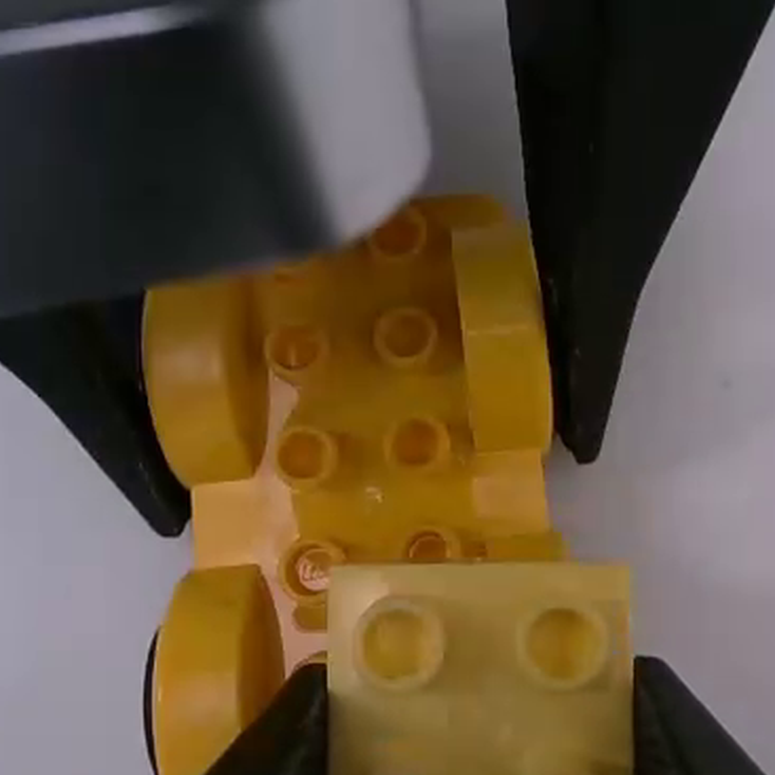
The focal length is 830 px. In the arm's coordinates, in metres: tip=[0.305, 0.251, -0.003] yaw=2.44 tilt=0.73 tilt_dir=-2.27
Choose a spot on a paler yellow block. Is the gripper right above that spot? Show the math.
Paler yellow block: pixel (480, 681)
Where the gripper would land: (485, 710)
Offset right in the image ~ 0.000 m
Offset up in the image ~ 0.004 m
Image right, in the arm's axes = (cos(yaw), sin(yaw)) = (cos(2.44), sin(2.44)) = (-0.764, 0.645)
Image up, in the arm's axes = (-sin(yaw), cos(yaw)) = (-0.645, -0.764)
Move = offset right * image right + offset up * image up = 0.000 * (-0.764, 0.645) + 0.004 * (-0.645, -0.764) = (-0.003, -0.003) m
Target = tip + move = (0.305, 0.251) + (-0.003, -0.003) = (0.302, 0.248) m
Distance to move = sqrt((-0.003)**2 + (-0.003)**2) = 0.004 m
Lined up (within 0.02 m)? 0.004 < 0.02, so yes
